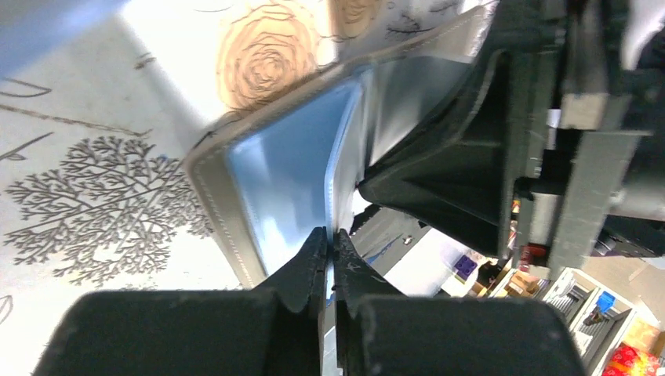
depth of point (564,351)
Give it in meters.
0.030
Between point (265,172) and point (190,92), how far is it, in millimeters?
40
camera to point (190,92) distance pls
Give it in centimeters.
9.6
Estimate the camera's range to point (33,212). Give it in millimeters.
85
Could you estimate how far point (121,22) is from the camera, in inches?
3.0
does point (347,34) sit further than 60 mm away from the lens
yep
